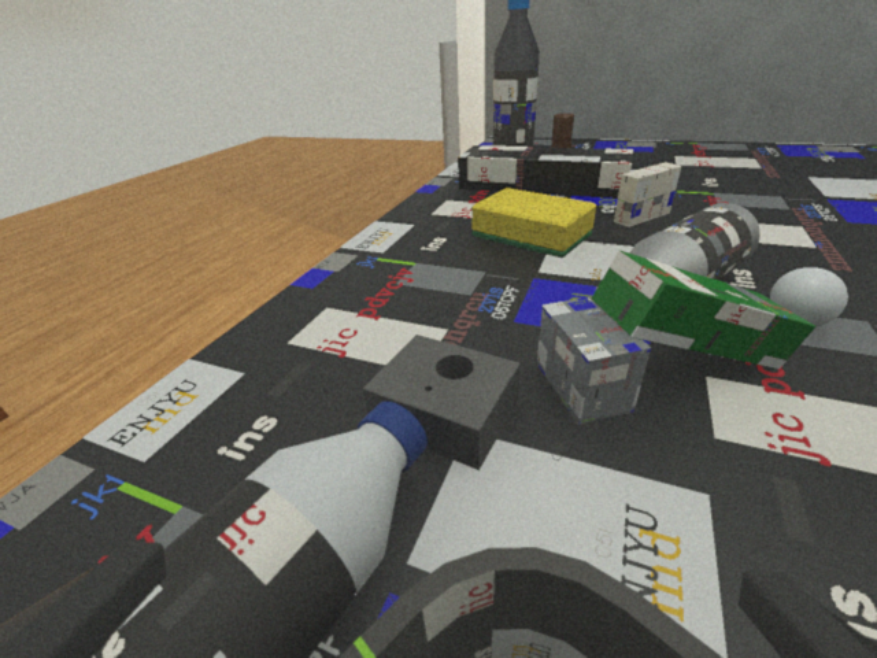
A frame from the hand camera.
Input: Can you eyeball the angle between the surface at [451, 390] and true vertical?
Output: Approx. 90 degrees
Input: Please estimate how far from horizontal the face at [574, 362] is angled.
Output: Approx. 90 degrees
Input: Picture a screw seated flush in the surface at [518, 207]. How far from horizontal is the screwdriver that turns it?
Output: Approx. 89 degrees
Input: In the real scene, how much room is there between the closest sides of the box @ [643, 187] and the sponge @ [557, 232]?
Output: Approx. 4.2 cm
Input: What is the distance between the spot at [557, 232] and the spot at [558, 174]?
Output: Approx. 18.2 cm
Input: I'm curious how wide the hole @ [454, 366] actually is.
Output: Approx. 2.1 cm
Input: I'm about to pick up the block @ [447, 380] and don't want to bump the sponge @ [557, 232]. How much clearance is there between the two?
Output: Approx. 19.4 cm
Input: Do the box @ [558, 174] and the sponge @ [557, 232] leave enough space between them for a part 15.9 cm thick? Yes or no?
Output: No
